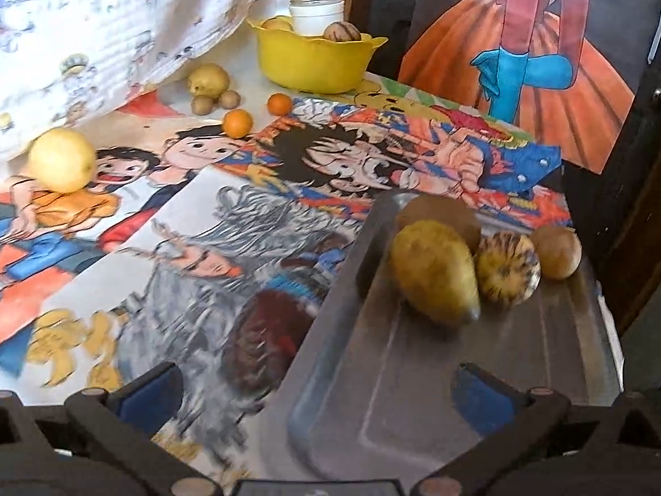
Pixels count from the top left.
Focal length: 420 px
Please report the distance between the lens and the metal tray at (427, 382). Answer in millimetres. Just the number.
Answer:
223
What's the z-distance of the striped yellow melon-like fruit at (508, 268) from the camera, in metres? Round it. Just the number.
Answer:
0.26
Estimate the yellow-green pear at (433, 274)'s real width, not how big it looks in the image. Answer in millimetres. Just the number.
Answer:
51
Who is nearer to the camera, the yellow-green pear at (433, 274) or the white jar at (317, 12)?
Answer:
yellow-green pear
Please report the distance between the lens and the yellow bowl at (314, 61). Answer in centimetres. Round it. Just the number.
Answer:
55
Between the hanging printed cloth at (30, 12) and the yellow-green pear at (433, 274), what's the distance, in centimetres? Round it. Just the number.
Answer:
33
